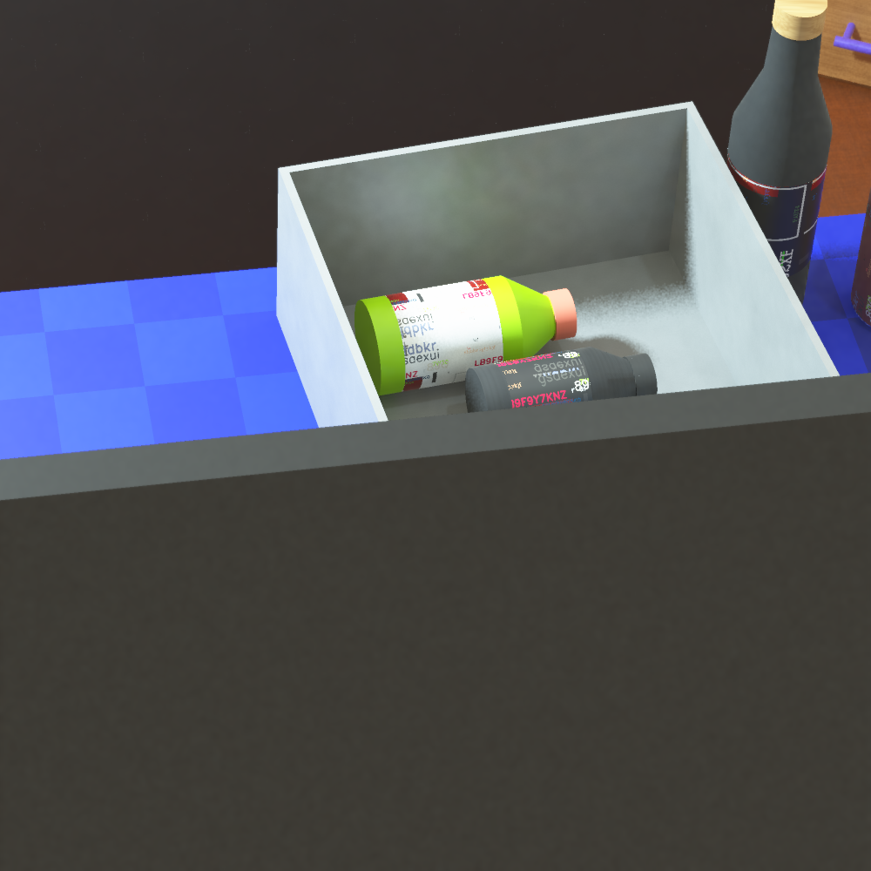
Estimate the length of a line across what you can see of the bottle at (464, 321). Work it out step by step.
Actual size ≈ 5.2 cm
Edges: (458, 283), (473, 367)
Size in the image = √((473 - 458)² + (367 - 283)²) = 85 px
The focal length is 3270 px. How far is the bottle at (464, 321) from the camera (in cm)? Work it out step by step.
Depth = focal length · actual size / size in the image = 3270 · 5.2 / 85 = 200.0 cm
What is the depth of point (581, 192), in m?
2.01
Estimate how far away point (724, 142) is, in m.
2.52
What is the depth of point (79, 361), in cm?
197.8
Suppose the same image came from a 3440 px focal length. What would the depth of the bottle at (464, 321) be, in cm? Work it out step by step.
Depth = focal length · actual size / size in the image = 3440 · 5.2 / 85 = 210.4 cm
